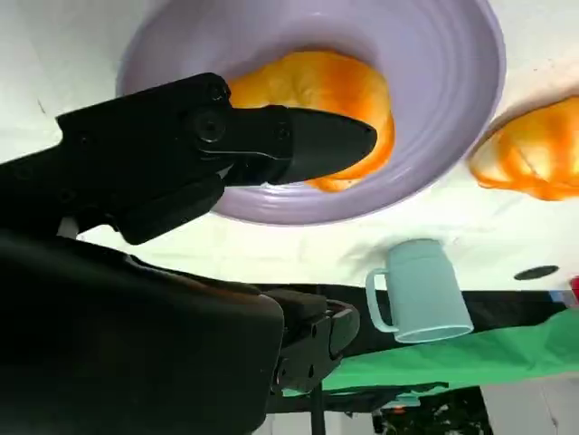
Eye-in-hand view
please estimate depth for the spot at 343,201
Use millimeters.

273 millimeters

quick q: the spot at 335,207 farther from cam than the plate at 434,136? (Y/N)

Y

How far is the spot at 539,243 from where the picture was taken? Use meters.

0.413 meters

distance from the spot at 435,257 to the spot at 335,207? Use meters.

0.166 meters

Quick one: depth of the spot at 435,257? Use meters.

0.378 meters

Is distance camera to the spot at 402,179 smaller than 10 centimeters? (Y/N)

N

